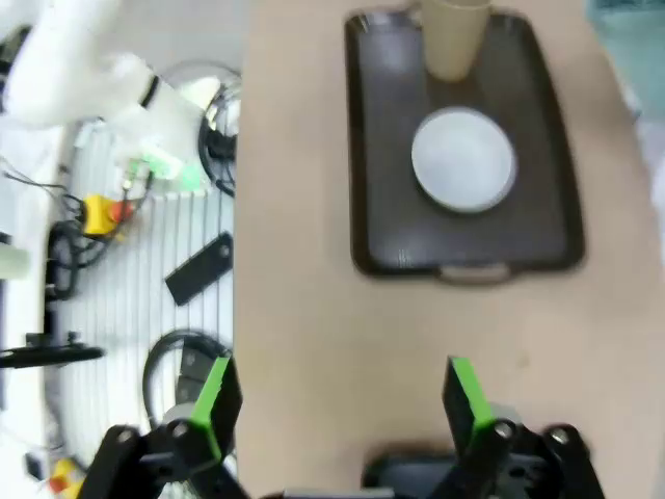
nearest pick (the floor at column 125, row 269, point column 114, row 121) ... point column 114, row 121
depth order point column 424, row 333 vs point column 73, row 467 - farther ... point column 73, row 467
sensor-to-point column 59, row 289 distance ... 652 mm
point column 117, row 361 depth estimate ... 638 mm
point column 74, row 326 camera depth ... 666 mm
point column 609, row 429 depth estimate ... 362 mm
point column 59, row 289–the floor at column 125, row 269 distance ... 181 mm
